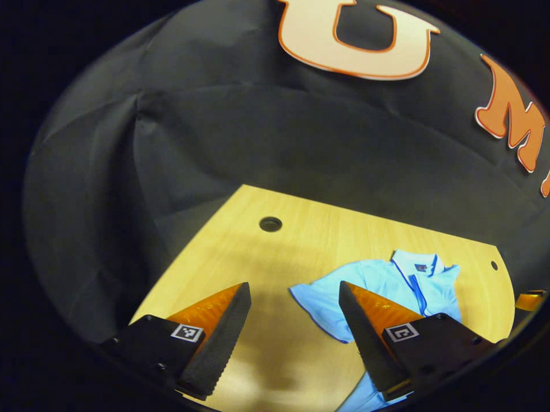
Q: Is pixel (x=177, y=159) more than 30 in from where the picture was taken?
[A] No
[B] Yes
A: A
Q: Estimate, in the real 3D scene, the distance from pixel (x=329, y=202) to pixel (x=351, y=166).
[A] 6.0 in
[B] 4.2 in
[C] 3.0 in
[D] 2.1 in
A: A
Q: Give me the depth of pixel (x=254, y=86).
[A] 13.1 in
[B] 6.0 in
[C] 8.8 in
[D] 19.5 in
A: A
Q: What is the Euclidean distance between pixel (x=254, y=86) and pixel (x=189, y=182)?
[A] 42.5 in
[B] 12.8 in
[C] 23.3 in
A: B
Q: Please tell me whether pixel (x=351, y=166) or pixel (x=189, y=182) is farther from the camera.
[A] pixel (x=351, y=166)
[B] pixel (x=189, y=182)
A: B
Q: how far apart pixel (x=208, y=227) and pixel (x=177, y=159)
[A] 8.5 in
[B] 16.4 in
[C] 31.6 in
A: A
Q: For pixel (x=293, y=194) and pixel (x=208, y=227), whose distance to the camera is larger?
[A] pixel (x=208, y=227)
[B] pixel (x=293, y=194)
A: B
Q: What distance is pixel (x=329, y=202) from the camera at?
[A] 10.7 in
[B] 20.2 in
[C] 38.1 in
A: B
